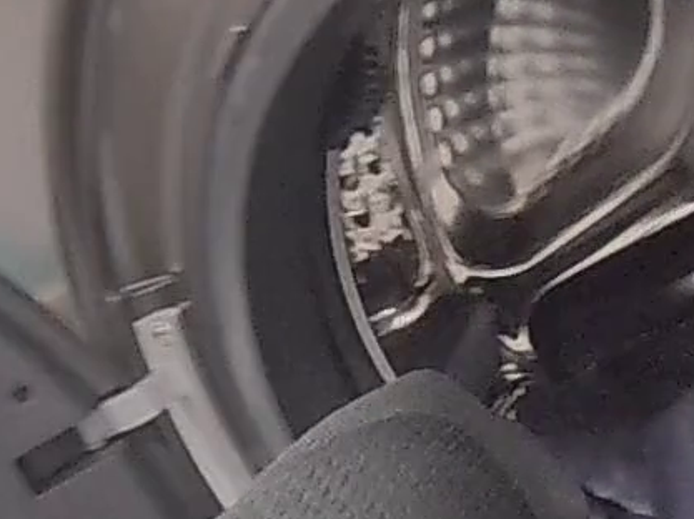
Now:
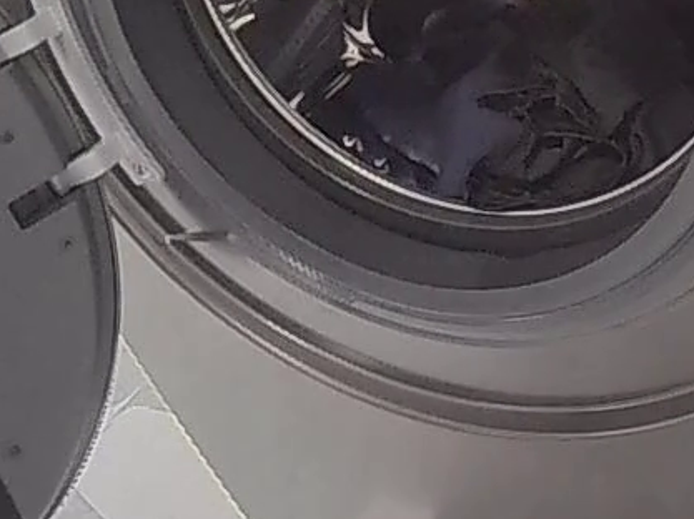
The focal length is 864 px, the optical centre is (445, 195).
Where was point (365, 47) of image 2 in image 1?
[525, 361]
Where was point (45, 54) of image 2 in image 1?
[167, 425]
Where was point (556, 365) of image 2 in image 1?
out of view
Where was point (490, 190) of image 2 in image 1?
out of view
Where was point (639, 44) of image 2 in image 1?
out of view
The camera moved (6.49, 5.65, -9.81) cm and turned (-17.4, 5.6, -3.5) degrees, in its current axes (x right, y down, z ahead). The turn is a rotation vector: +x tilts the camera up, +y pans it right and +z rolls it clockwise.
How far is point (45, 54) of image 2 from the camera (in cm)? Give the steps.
Match in image 1: (167, 425)
Lens distortion: too large to triangulate
Depth ≈ 43.5 cm
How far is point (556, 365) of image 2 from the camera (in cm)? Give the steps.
Match in image 1: out of view, so can't triangulate
Depth ≈ 41.9 cm
